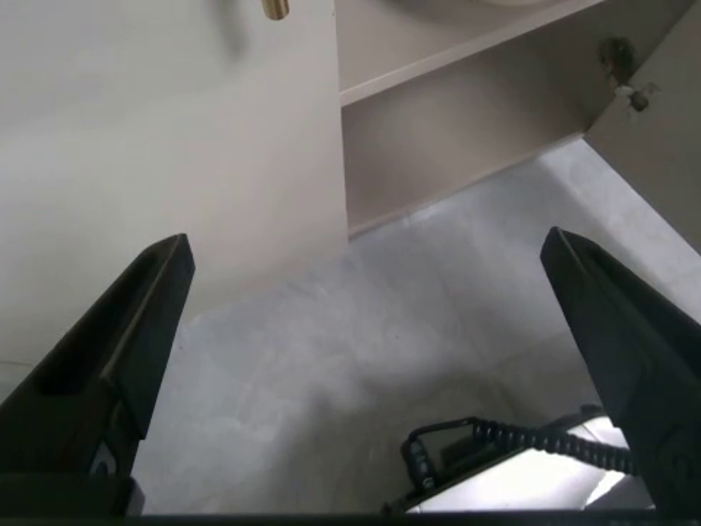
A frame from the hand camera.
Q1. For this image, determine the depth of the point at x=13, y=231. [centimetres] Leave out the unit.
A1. 31.6

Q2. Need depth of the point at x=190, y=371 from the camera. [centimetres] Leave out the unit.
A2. 69.9

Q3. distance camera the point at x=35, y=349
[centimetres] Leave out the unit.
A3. 51.6

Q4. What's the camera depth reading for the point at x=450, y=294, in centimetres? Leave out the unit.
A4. 75.1

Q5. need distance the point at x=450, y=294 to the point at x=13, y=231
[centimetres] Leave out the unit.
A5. 58.6

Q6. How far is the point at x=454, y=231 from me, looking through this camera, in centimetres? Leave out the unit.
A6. 78.1

